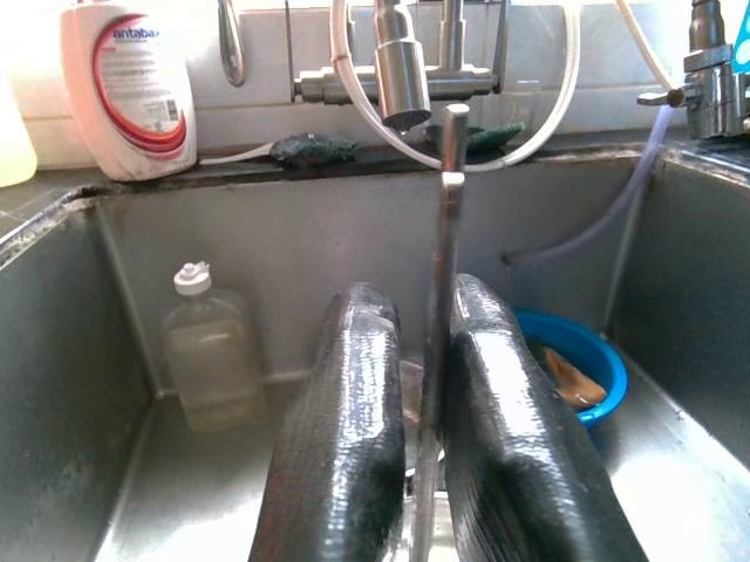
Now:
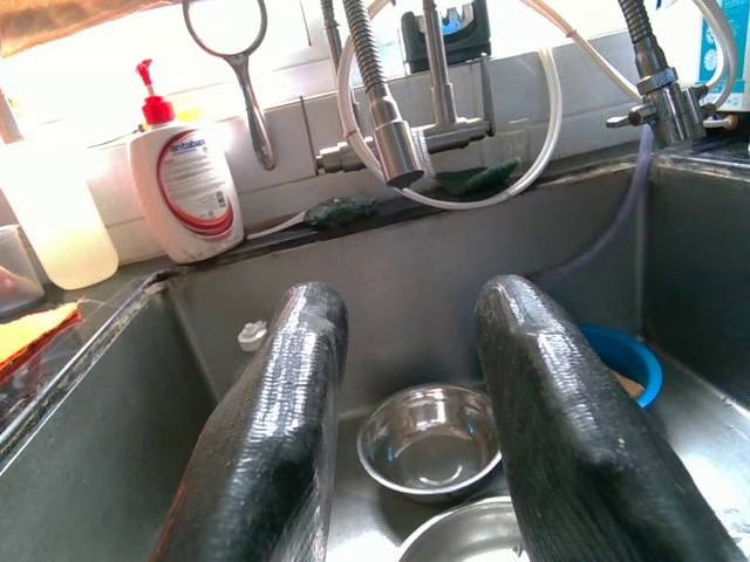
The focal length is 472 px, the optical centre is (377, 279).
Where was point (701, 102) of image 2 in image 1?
[747, 93]
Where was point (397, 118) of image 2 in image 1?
[409, 37]
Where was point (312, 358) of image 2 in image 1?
on the gripper
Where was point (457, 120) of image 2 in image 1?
[463, 66]
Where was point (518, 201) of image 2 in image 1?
[511, 173]
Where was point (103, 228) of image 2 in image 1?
[20, 121]
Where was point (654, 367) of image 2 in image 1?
[619, 370]
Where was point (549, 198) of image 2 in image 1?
[544, 175]
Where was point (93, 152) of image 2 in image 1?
[11, 19]
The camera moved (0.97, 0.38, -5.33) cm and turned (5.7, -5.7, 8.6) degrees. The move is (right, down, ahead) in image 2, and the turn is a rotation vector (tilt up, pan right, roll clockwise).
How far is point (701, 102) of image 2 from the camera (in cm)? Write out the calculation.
Match in image 1: (747, 93)
Lens distortion: small
With the camera's turn undone = (747, 93) rotated by (-5.7, 5.7, -8.6) degrees = (780, 74)
Shift in x = 780 - 701 = 79 px
Pixels from centre = 780 - 377 = 403 px
Depth = (focal length * move right - pixels from centre * move ahead) / shift = (472 * 0.97 - 403 * (-5.33)) / 79 = (457.84 - (-2147.99)) / 79 = 2605.83 / 79 = 33.0 cm
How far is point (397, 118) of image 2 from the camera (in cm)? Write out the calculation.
Match in image 1: (409, 37)
Lens distortion: small
With the camera's turn undone = (409, 37) rotated by (-5.7, 5.7, -8.6) degrees = (422, 86)
Shift in y = 86 - 118 = -32 px
Pixels from centre = 86 - 279 = -193 px
Depth = (focal length * move down - pixels from centre * move ahead) / shift = (472 * 0.38 - (-193) * (-5.33)) / (-32) = (179.36 - 1028.69) / (-32) = -849.33 / (-32) = 26.5 cm
